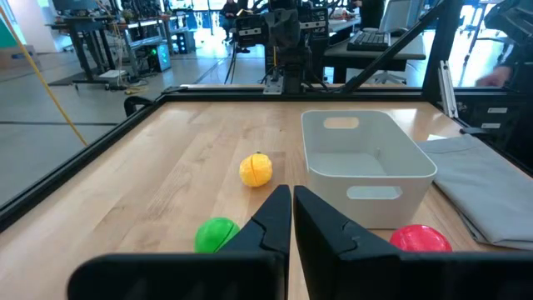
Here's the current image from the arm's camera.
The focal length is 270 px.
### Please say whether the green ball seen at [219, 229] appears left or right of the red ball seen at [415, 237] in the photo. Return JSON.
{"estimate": "left"}

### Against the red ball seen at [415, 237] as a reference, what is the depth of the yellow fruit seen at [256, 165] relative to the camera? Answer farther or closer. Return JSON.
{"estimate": "farther"}

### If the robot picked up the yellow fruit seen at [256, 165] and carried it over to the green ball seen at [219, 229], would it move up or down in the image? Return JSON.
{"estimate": "down"}

